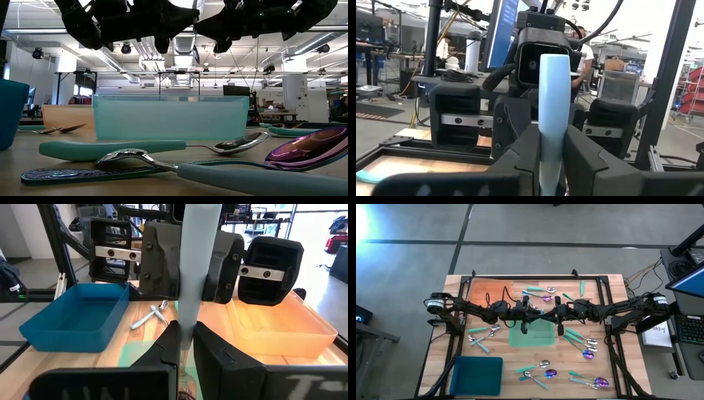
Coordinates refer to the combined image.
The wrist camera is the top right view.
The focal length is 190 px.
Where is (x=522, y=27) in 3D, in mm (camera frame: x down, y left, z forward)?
(-82, 9, 226)

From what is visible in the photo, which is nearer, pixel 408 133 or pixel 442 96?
pixel 442 96

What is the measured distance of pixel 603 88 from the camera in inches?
107.41

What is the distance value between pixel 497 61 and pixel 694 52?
5155 mm

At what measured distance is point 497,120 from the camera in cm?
15.8

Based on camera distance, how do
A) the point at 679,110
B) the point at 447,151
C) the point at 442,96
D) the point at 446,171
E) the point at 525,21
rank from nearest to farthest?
the point at 442,96, the point at 525,21, the point at 446,171, the point at 447,151, the point at 679,110

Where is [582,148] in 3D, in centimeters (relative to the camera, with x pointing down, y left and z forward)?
(2.0, -2.0, 7.5)

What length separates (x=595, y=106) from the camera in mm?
181

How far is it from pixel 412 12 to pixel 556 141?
5.223 m

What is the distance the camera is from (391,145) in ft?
1.699

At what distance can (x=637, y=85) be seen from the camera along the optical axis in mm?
2560

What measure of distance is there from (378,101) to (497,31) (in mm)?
3672

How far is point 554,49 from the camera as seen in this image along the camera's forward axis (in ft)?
0.550

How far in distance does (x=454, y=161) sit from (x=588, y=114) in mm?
448

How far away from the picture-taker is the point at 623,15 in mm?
4307

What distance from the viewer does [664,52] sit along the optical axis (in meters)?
0.495

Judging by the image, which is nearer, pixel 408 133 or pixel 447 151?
pixel 447 151
